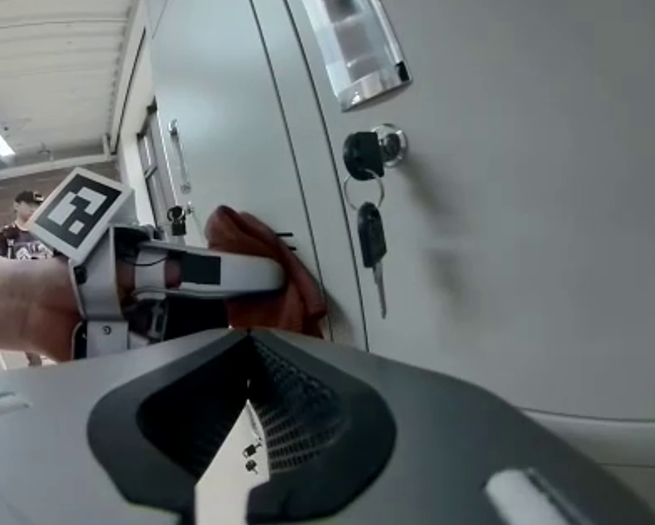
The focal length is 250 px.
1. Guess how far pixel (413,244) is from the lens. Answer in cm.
13 centimetres, roughly.
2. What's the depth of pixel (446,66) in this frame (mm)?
Pixel (446,66) sits about 88 millimetres away.
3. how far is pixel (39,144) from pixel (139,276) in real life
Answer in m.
Somewhere around 4.34 metres.
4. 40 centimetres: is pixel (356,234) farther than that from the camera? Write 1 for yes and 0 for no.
0
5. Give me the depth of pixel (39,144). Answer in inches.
It's about 68 inches away.
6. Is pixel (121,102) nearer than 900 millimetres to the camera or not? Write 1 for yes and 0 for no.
0
